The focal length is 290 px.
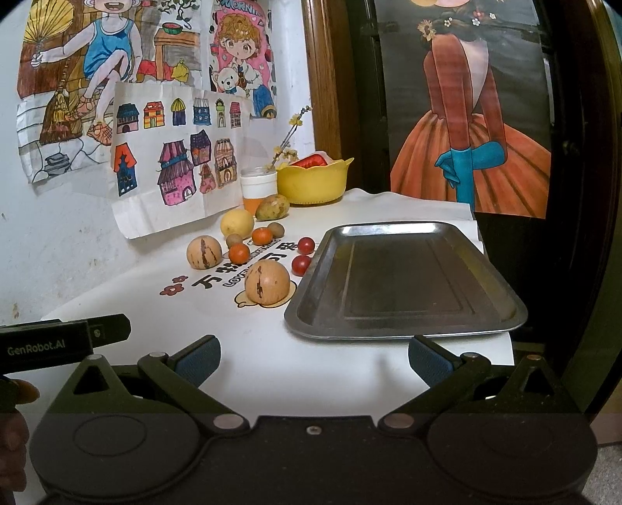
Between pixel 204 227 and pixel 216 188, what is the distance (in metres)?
0.082

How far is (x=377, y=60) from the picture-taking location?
787 mm

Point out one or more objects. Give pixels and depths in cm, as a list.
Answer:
- tray [502, 311]: 21.3 cm
- lemon [237, 222]: 46.1 cm

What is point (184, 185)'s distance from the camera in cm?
47.0

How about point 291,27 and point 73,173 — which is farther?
point 291,27

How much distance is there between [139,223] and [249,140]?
35.2 cm

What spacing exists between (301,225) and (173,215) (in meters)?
0.237

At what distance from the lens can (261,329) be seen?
24.6 centimetres

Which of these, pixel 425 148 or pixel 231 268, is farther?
pixel 425 148

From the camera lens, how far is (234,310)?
0.909ft

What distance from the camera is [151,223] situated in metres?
0.412

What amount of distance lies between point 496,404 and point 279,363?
0.557ft

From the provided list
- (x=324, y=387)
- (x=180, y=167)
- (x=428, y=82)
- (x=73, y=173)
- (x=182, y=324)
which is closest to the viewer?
(x=324, y=387)

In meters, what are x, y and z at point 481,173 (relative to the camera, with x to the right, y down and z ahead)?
(0.563, -0.321, 0.824)

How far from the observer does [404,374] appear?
18.2 cm

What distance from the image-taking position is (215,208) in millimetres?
554

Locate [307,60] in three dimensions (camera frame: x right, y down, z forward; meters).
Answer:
(-0.020, -0.603, 0.687)

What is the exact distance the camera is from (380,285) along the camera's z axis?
0.980 feet
